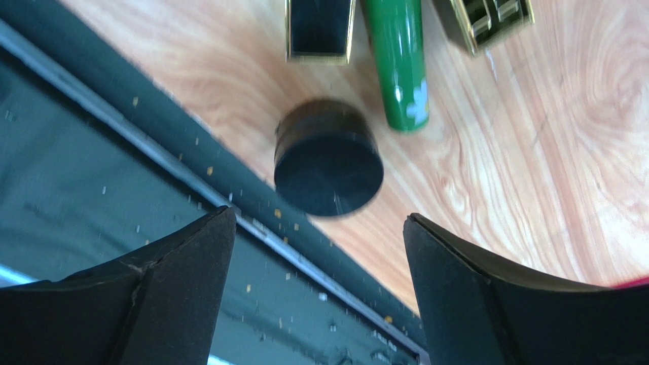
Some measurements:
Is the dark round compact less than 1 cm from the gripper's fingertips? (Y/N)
N
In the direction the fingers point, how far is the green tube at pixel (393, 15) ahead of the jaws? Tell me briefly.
3.2 cm ahead.
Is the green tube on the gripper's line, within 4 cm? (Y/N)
N
